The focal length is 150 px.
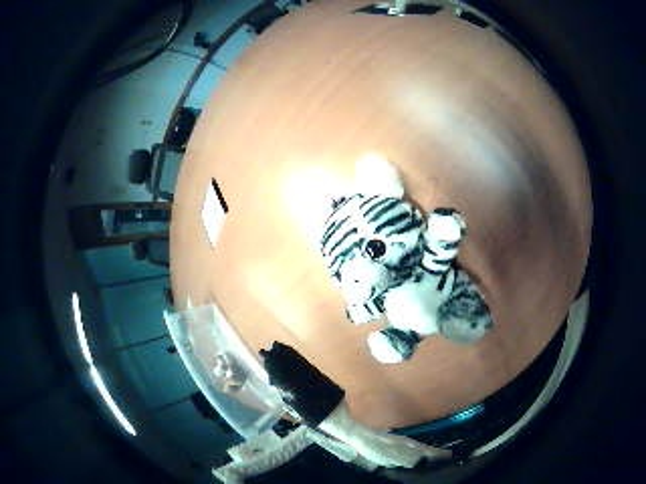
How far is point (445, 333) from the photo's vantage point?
7.4 centimetres

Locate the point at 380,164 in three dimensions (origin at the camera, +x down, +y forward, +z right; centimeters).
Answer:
(-5.7, 10.6, 4.5)

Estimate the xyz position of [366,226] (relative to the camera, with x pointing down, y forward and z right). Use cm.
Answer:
(-0.8, 10.1, 3.0)

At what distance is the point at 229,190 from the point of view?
12.69 inches

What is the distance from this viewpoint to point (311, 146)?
20.1 centimetres

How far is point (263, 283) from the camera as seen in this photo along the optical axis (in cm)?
27.4

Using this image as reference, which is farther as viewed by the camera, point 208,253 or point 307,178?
point 208,253

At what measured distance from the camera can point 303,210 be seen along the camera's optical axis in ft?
0.703

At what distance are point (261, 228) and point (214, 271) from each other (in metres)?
0.279

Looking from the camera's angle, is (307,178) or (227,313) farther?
(227,313)

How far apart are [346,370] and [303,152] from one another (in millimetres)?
350

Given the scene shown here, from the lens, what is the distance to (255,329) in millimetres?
311

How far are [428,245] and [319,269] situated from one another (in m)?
0.141

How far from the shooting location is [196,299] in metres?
0.581

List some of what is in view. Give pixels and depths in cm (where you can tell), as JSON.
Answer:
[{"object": "wooden table", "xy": [485, 142]}, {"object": "clear plastic container", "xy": [219, 359]}, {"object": "small white card", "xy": [214, 210], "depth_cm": 36.5}, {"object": "black-and-white striped plush tiger", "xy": [400, 269], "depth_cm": 9.4}]

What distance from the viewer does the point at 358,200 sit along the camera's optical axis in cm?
11.5

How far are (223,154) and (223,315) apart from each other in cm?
49.6
